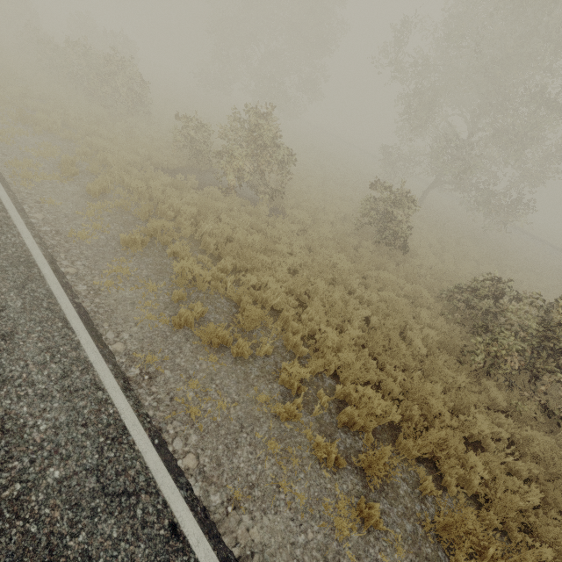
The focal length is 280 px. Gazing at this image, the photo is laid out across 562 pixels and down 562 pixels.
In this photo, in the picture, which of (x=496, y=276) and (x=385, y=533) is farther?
(x=496, y=276)

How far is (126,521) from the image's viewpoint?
10.5 feet

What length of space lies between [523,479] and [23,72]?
27354 millimetres

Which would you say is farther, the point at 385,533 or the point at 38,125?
the point at 38,125

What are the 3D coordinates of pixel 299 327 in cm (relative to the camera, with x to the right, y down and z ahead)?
(44, 116, 694)

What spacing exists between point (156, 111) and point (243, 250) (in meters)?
16.3

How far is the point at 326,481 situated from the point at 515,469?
4.52 m

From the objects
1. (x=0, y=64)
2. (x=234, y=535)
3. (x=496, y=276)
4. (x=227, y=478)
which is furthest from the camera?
(x=0, y=64)

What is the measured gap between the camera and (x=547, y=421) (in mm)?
7332

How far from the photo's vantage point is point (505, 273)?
16.5 m

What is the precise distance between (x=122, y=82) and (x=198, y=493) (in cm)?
1876

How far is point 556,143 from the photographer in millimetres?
17781

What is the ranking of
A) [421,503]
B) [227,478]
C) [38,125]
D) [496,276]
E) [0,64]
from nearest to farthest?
[227,478]
[421,503]
[496,276]
[38,125]
[0,64]

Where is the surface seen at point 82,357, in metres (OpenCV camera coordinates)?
(-3.18, 1.23, 4.49)

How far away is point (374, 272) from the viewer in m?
10.6

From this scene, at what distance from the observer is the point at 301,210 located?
13.4 metres

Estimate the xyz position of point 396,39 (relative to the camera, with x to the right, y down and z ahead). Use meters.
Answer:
(8.24, -17.26, 20.05)

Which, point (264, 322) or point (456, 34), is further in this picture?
point (456, 34)

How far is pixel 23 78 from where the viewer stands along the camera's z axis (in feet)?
50.6

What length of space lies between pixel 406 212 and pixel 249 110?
800cm

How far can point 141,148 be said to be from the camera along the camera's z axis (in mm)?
13086

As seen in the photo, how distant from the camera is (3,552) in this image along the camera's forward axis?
2.71 metres

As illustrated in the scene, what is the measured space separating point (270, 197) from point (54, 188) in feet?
25.7
